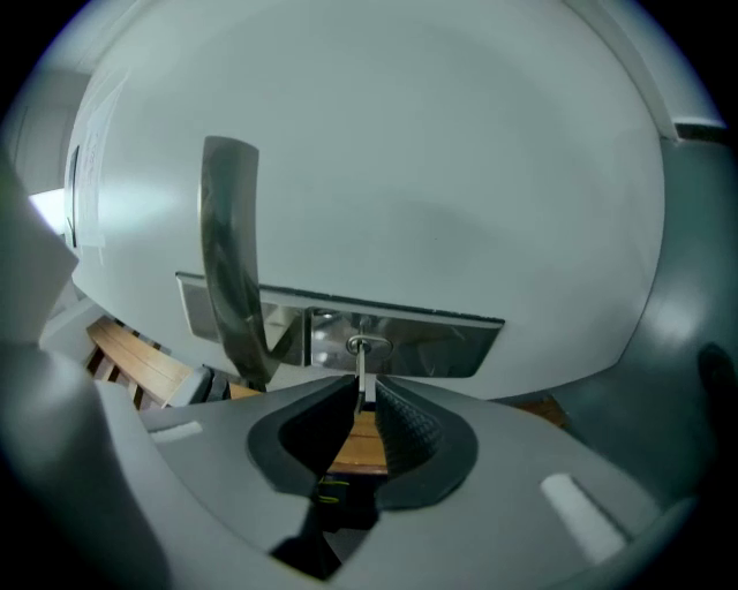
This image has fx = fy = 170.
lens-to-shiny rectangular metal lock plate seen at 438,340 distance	14.3 cm
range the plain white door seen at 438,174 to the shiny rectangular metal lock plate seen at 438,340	13.1 cm
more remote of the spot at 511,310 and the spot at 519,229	the spot at 511,310
